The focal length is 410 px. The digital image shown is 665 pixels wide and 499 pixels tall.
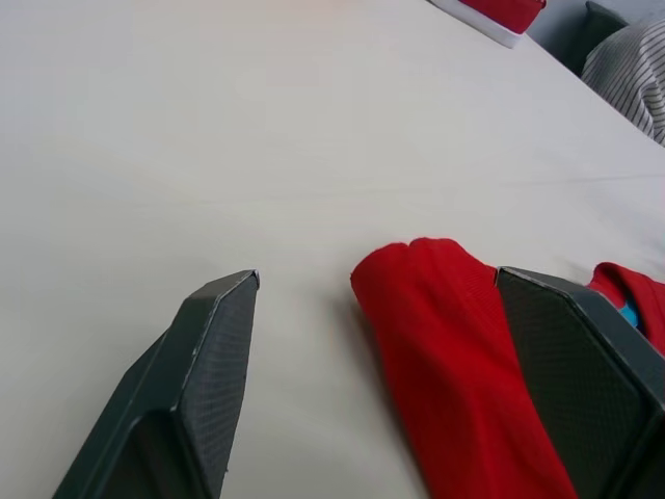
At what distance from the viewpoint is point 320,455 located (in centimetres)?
10.0

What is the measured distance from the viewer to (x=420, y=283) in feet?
0.442

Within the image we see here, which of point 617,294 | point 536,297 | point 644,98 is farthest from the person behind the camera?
point 644,98

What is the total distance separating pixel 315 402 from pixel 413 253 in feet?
0.198

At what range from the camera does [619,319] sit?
68 mm

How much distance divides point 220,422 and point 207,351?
0.044 ft

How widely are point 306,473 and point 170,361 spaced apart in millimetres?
52

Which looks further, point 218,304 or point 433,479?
point 433,479

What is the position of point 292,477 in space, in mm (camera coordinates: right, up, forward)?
(-9, -52, 92)

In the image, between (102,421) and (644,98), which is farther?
(644,98)

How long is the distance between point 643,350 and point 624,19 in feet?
3.175

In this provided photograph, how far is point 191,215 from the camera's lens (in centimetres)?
13.7

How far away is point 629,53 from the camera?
73.3 centimetres

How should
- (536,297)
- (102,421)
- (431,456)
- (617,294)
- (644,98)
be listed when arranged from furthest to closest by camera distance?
(644,98) → (617,294) → (431,456) → (536,297) → (102,421)

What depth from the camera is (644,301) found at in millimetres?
188

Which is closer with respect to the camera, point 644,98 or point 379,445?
point 379,445

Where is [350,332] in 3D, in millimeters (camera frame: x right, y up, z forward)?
(6, -26, 130)

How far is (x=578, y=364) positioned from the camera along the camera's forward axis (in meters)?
0.068

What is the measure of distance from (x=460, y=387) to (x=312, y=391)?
1.63 inches

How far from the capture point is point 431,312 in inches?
5.10

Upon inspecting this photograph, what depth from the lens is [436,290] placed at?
134mm

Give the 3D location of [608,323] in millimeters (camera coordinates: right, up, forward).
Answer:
(45, -12, 67)
